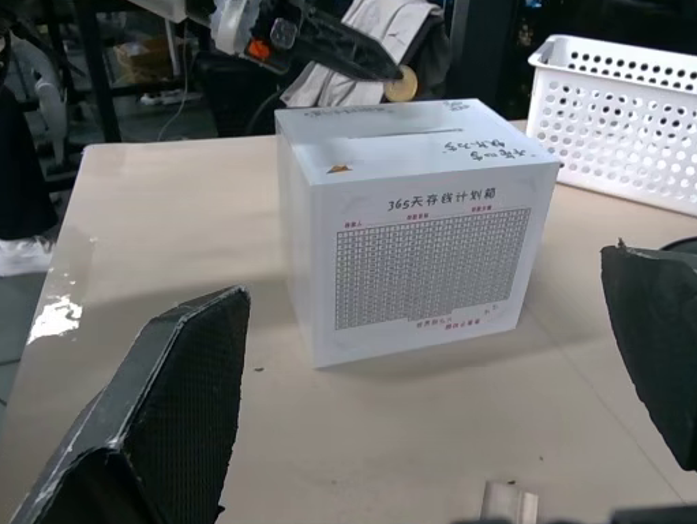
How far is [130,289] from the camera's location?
436mm

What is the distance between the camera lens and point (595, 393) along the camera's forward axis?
1.289 ft

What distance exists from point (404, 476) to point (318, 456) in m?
0.053

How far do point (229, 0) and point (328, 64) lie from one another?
0.070 meters

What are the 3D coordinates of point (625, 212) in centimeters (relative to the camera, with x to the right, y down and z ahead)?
(32.1, -5.8, 61.1)

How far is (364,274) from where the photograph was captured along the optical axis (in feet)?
1.114

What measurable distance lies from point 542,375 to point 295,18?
0.991 ft

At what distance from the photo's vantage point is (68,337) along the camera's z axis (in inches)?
15.27

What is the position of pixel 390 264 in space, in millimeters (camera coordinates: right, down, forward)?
(27, 1, 339)

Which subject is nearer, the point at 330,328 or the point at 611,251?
the point at 611,251

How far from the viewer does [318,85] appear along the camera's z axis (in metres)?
1.258

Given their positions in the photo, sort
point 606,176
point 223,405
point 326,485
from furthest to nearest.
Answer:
point 606,176
point 326,485
point 223,405

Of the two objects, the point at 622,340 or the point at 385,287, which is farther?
the point at 385,287

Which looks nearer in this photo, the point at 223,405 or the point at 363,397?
the point at 223,405

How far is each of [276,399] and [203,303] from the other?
28.8cm

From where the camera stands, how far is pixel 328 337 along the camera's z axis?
1.177 feet

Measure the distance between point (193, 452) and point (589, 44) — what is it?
0.723m

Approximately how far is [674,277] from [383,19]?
4.636ft

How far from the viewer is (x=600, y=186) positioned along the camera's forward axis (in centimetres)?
58.9

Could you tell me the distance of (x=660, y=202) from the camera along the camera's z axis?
562 millimetres

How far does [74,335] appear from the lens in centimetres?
39.1

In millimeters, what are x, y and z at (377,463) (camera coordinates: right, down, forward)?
(18, 123, 329)

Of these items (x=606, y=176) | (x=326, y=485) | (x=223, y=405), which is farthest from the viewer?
(x=606, y=176)
